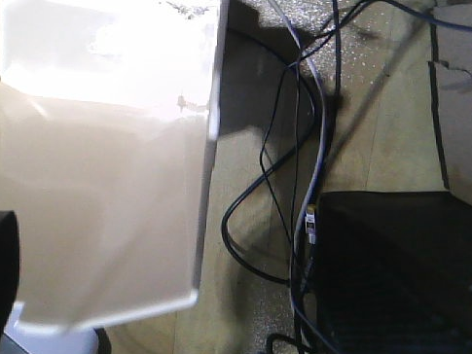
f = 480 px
The trash bin at [99, 150]: nearer than 20 cm to the end effector's fingertips?

no

Quick one: depth of the black box at [401, 286] (centimeters)? Number only.

8.4

Would the gripper have to move left or right to meet the black box at [401, 286]?

right

